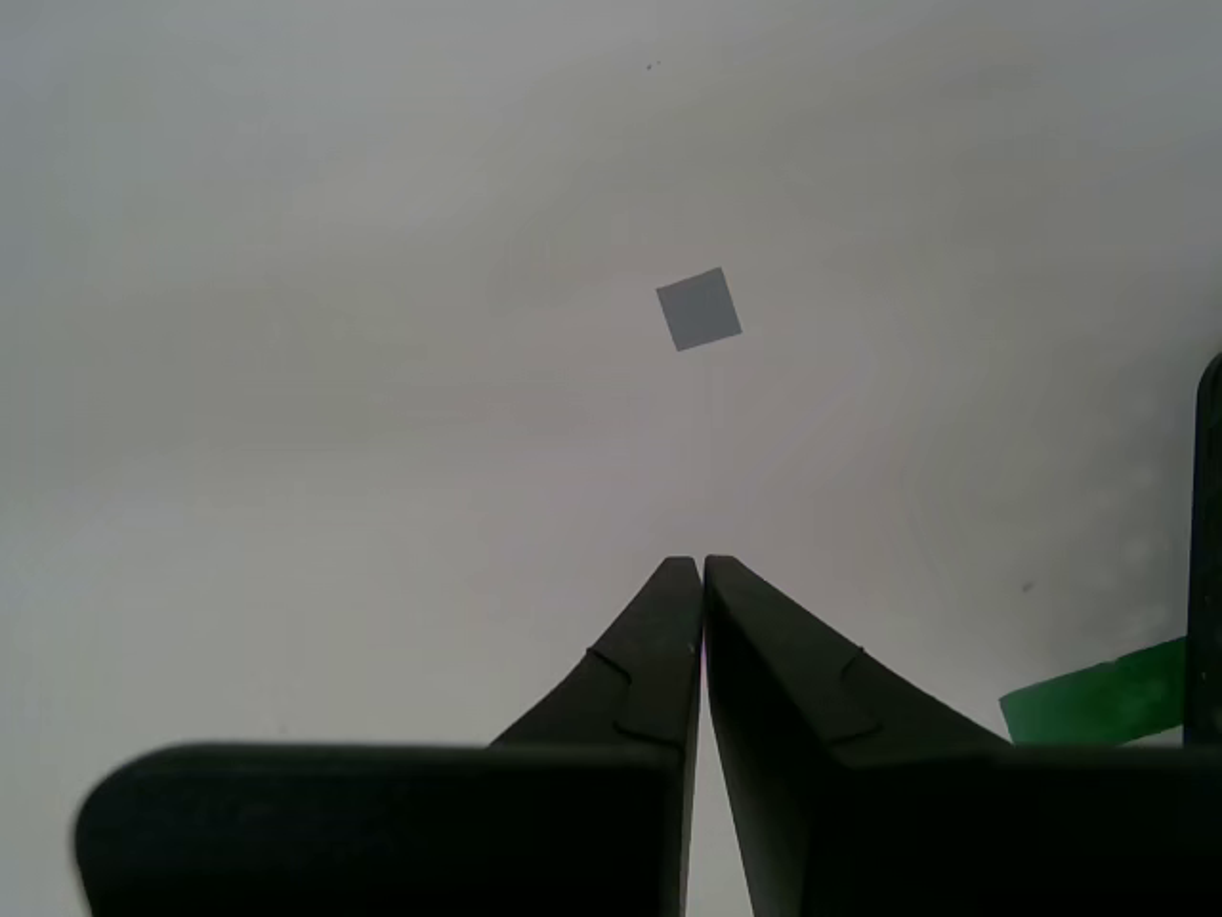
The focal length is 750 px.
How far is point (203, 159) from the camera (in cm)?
26.1
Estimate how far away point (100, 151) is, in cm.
26.2
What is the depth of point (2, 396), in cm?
25.2
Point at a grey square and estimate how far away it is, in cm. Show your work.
Location: (697, 306)
Edges: (666, 321), (731, 300)
Size in pixels = √((731 - 666)² + (321 - 300)²) = 68 px
Real size ≈ 2.3 cm
Depth = focal length × real size / size in pixels = 750 × 2.3 / 68 = 25.4 cm
